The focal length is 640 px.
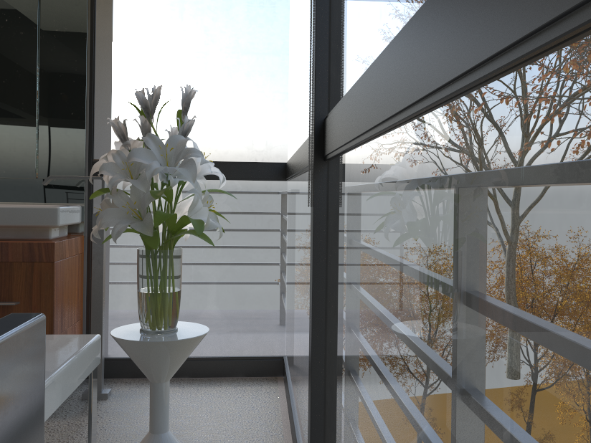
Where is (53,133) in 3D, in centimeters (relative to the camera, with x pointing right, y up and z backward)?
(-118, 43, -311)

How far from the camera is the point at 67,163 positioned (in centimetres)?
312

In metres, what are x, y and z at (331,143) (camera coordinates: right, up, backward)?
(0.07, 0.15, -1.22)

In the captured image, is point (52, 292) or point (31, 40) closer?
point (52, 292)

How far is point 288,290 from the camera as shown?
14.6 feet

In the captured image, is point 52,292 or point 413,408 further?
point 52,292

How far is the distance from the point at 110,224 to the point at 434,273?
4.82 feet

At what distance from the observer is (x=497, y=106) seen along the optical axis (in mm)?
1606

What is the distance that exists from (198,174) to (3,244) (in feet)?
3.57

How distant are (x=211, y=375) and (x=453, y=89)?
9.68 feet

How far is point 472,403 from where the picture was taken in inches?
105

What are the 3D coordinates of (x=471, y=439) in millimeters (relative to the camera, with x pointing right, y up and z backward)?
(729, -900, -2653)

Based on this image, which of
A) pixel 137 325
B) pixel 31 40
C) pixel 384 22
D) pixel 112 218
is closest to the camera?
pixel 384 22

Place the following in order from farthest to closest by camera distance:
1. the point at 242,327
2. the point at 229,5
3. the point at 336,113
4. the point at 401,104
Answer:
the point at 242,327, the point at 229,5, the point at 336,113, the point at 401,104

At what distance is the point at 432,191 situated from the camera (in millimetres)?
1585

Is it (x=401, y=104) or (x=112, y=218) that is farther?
(x=112, y=218)

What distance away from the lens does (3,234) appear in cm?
277

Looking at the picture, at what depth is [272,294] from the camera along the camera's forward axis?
18.4 feet

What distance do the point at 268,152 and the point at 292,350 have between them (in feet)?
7.34

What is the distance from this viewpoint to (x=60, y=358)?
1605 millimetres

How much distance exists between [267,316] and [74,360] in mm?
7370

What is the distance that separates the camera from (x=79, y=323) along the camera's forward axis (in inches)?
122

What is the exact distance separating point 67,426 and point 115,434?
23cm
